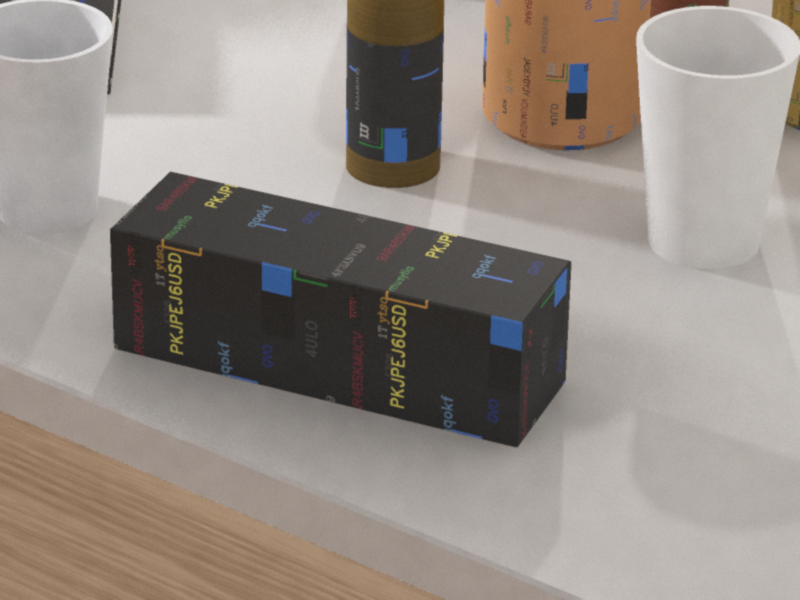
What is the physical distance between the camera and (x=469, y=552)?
4.454 feet

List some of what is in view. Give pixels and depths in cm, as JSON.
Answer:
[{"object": "box", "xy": [342, 307], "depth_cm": 142.8}]

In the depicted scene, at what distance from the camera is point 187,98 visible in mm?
1716

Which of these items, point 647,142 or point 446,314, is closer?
point 446,314

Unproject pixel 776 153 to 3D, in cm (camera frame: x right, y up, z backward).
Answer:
(18.3, 7.1, -154.9)

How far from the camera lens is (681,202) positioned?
1.55 metres

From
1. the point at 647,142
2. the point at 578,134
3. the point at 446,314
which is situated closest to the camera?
the point at 446,314

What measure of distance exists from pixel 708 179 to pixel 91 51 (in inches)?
11.93

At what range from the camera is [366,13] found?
158.9 centimetres

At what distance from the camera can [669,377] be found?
1.48m

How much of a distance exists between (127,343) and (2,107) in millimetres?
143

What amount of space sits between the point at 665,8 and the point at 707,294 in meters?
0.27

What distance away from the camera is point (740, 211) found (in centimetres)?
155.0

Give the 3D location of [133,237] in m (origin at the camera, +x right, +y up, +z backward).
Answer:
(-0.122, 0.029, -1.457)

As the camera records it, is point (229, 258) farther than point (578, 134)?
No

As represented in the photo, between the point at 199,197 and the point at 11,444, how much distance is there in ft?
4.95

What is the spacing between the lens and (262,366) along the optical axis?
1.46 meters

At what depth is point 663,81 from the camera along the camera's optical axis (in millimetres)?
1516
